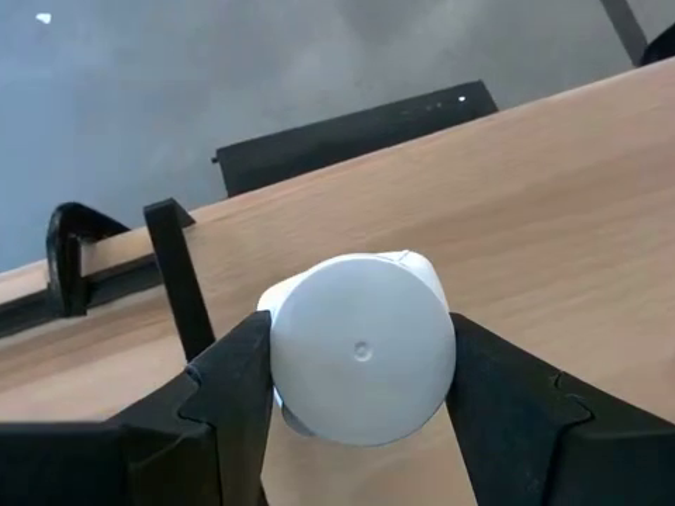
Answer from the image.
sensor-to-spot at pixel (454, 295) distance (m): 0.19
the spot at pixel (294, 23) to the white-capped bottle seen at (362, 349) straight line (m): 1.37
the white-capped bottle seen at (362, 349) z-depth (m): 0.10
the spot at pixel (55, 323) to the spot at pixel (629, 94) straight line (m): 0.37
the spot at pixel (553, 179) distance to camera (m): 0.20
farther one between the spot at pixel (656, 90) and the spot at pixel (75, 308): spot at pixel (75, 308)
measured distance the spot at pixel (454, 295) to the spot at pixel (75, 308) (m): 0.26
